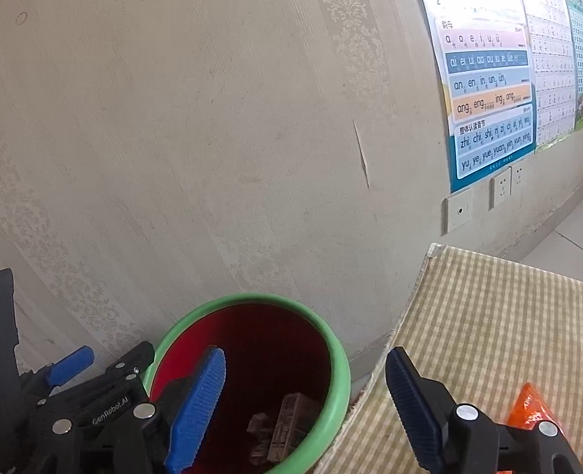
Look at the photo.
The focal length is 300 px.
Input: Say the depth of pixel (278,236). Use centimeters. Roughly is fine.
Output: 46 centimeters
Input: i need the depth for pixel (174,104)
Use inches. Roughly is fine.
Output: 13 inches
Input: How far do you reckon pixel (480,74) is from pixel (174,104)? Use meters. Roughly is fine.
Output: 0.55 meters
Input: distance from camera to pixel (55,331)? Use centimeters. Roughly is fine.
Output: 37 centimeters
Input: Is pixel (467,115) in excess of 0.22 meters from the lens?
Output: yes
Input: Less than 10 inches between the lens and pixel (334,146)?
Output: no
